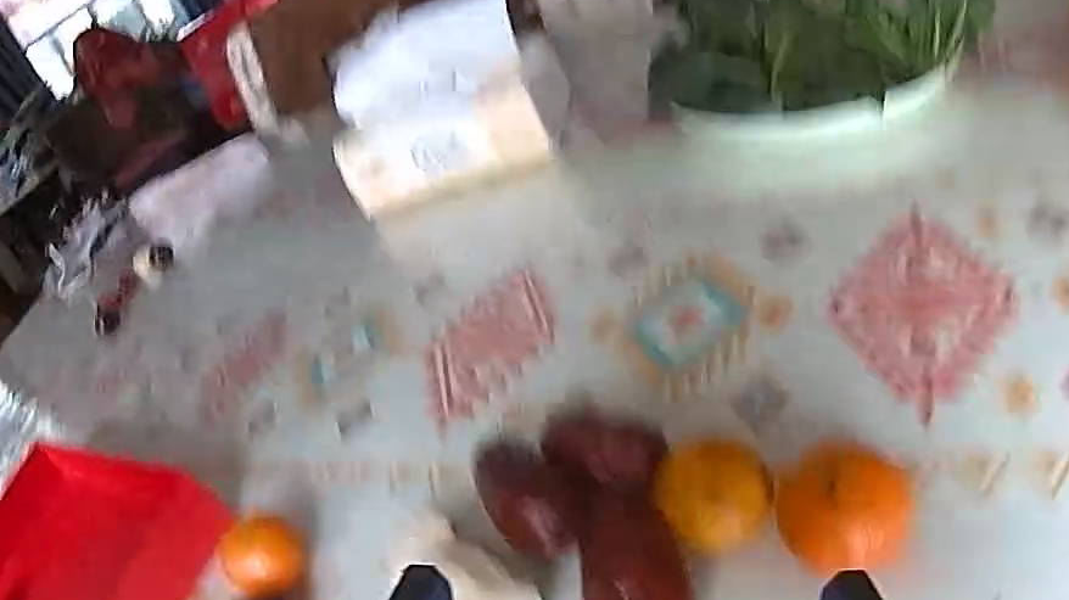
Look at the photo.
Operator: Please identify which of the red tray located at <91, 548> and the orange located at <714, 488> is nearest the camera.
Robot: orange
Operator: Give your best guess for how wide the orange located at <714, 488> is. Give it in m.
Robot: 0.031
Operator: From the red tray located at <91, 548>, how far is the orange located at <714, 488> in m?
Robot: 0.355
